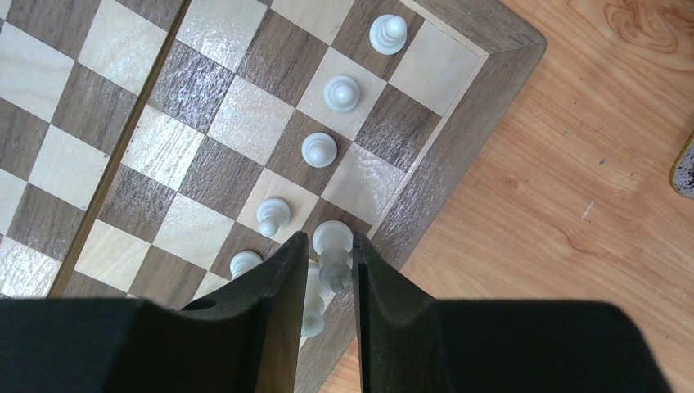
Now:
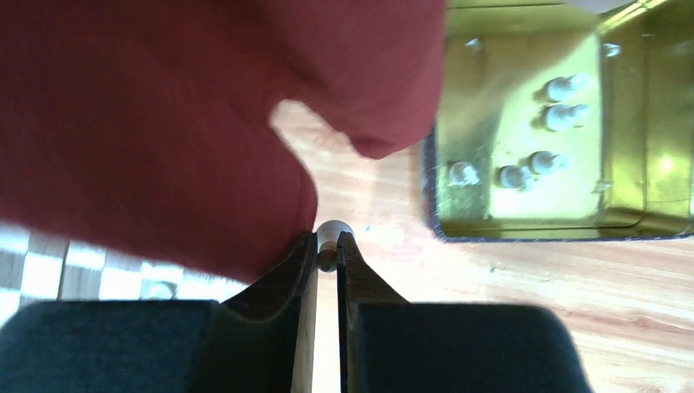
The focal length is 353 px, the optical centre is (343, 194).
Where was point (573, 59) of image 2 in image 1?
out of view
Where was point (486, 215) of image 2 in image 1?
out of view
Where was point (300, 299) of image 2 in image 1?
on the gripper
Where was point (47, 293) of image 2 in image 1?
[123, 79]
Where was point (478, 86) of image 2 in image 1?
out of view
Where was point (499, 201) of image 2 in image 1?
out of view
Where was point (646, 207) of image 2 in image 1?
out of view
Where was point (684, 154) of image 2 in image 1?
out of view
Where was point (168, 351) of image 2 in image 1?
on the gripper
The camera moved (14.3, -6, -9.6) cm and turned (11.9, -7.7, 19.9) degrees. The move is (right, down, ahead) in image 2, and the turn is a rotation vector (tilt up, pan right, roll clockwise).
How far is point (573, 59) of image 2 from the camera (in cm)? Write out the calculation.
In image 1: out of view, so can't triangulate
Estimated depth ≈ 26.2 cm
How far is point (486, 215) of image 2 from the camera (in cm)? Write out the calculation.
In image 1: out of view, so can't triangulate
Estimated depth ≈ 27.1 cm
